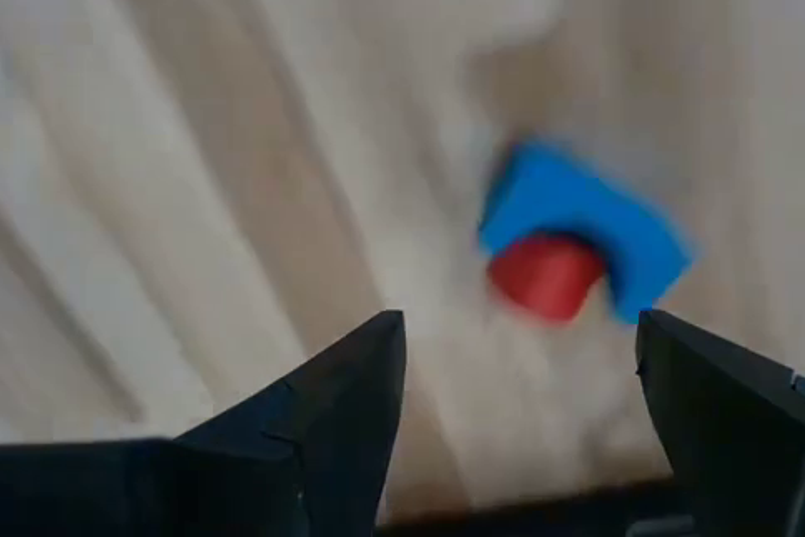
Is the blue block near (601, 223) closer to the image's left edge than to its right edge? No.
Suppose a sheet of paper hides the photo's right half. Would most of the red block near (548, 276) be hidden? Yes.
